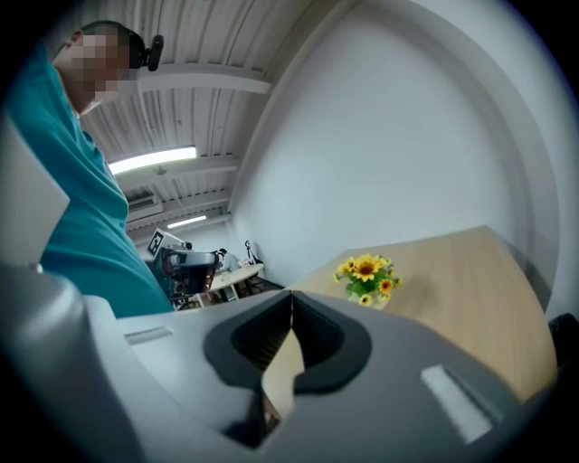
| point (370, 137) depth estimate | 29.0 inches |
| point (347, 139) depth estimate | 34.5 inches |
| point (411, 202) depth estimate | 25.7 inches |
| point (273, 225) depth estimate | 86.6 inches |
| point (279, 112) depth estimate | 54.2 inches |
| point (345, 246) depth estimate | 45.7 inches |
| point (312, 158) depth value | 47.5 inches |
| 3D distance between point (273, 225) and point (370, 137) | 69.8 inches |
